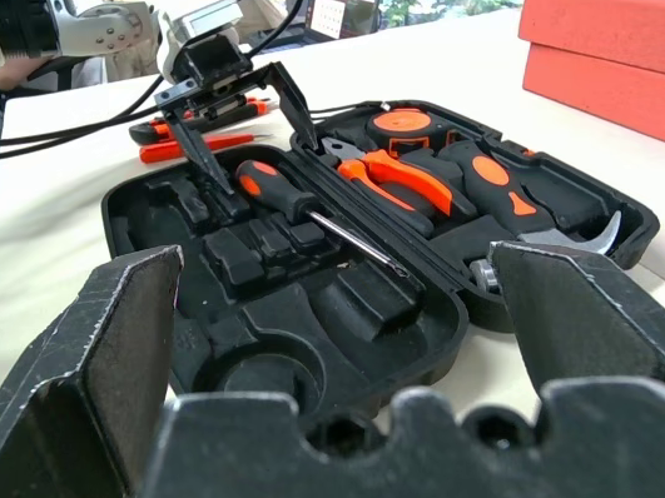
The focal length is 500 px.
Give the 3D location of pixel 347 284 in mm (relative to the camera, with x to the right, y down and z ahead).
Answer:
(8, 20, 278)

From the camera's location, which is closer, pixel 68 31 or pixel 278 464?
pixel 278 464

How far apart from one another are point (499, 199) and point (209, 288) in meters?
0.187

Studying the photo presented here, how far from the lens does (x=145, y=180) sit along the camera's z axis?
347mm

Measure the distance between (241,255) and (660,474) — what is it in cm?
25.9

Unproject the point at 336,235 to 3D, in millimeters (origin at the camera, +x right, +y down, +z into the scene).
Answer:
(2, -8, 305)

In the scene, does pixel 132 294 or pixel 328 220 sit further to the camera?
pixel 328 220

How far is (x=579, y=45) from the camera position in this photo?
19.30 inches

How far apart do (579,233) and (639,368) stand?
0.264 meters

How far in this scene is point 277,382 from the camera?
0.229m

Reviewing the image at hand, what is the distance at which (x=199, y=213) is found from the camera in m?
0.327

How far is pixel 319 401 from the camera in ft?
0.715

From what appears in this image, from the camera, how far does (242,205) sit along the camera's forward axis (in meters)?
0.336

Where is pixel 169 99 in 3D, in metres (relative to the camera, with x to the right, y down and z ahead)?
(-0.113, -0.104, 0.335)

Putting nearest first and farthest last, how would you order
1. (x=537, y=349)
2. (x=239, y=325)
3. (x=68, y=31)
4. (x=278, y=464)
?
(x=278, y=464), (x=537, y=349), (x=239, y=325), (x=68, y=31)

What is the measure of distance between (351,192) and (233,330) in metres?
0.128

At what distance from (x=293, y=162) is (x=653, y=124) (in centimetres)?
34.6

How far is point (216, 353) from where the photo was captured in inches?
9.15

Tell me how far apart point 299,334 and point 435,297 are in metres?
0.073

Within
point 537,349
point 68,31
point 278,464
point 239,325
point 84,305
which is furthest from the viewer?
point 68,31

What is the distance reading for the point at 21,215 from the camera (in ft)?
1.256

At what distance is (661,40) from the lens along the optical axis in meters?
0.431

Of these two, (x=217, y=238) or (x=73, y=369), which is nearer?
(x=73, y=369)
